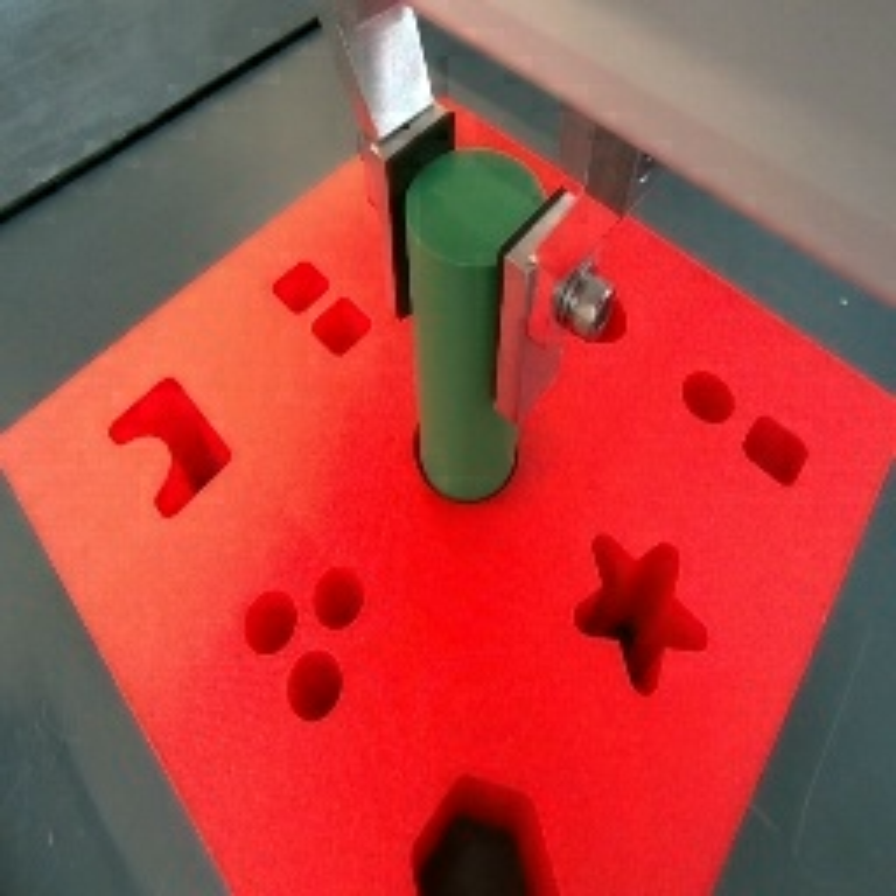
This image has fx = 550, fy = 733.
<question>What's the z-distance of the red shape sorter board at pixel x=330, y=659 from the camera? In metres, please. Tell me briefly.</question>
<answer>0.153 metres or so.</answer>
